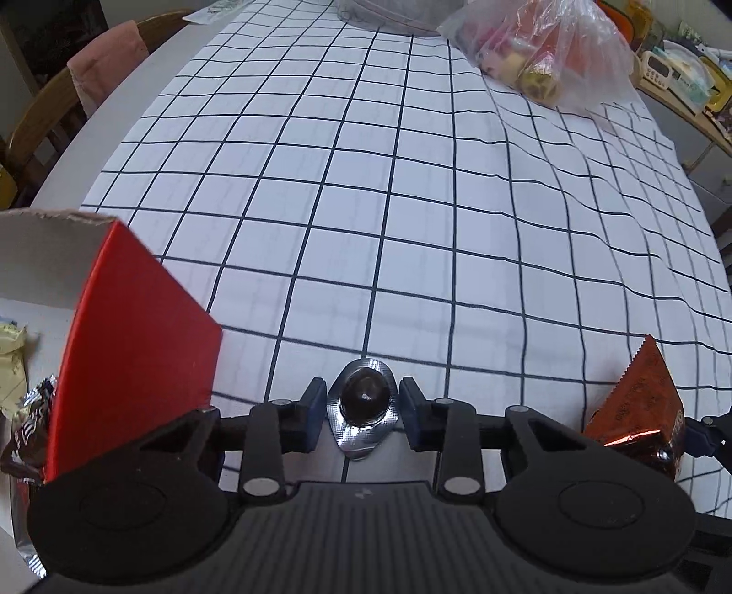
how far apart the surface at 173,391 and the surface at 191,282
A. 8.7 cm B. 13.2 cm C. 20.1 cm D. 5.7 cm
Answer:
A
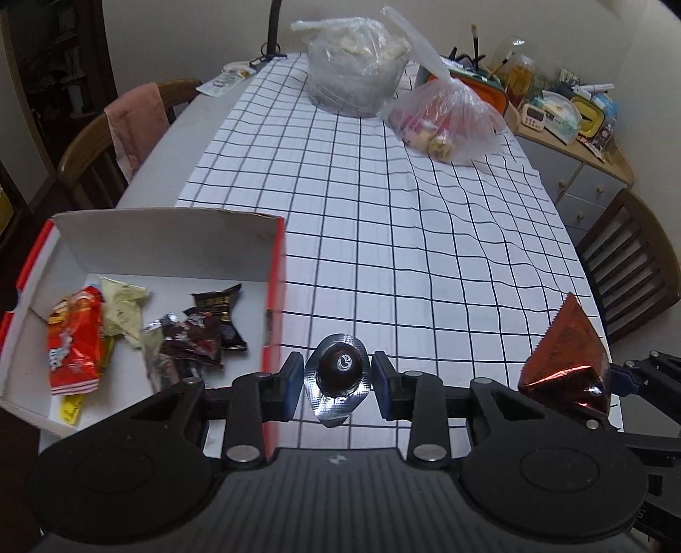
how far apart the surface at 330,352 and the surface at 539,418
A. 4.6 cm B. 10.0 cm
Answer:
B
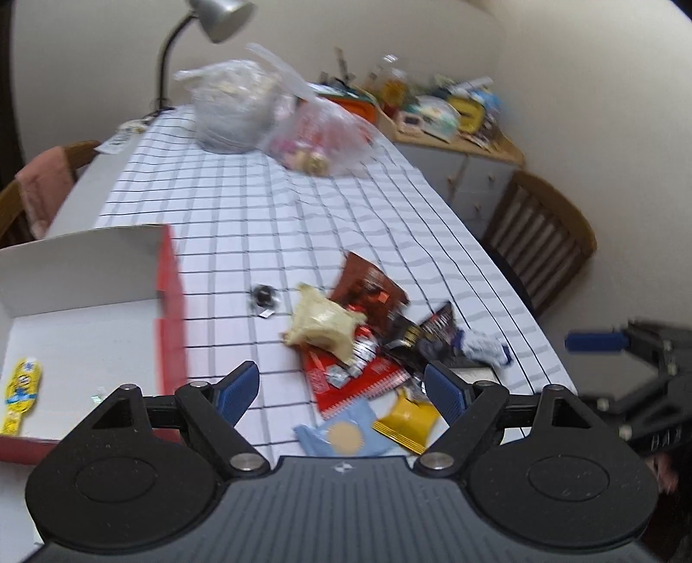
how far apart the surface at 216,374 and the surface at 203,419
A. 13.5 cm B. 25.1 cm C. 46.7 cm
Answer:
B
